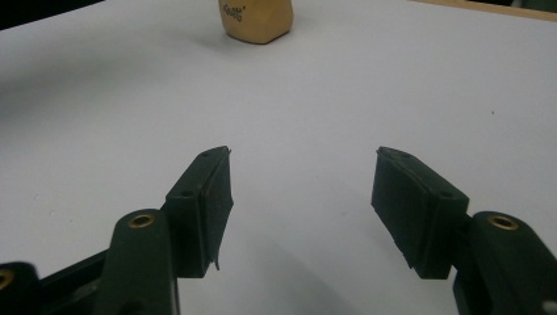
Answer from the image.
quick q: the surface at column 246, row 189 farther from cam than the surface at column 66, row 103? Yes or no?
no
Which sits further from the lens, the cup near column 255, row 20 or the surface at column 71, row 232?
Looking at the surface at column 71, row 232 and the cup near column 255, row 20, the one further back is the cup near column 255, row 20.
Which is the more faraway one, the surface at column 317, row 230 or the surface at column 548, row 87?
Between the surface at column 317, row 230 and the surface at column 548, row 87, the object deeper in the scene is the surface at column 548, row 87.
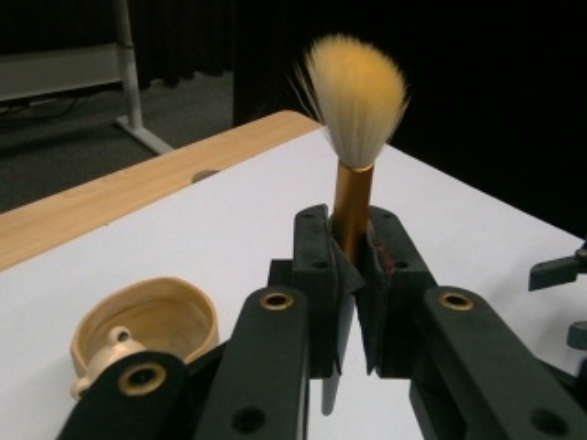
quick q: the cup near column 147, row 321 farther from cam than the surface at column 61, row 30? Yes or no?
no
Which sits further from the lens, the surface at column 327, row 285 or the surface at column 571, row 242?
Looking at the surface at column 571, row 242 and the surface at column 327, row 285, the one further back is the surface at column 571, row 242.
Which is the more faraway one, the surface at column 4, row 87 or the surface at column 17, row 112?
Between the surface at column 4, row 87 and the surface at column 17, row 112, the object deeper in the scene is the surface at column 17, row 112.
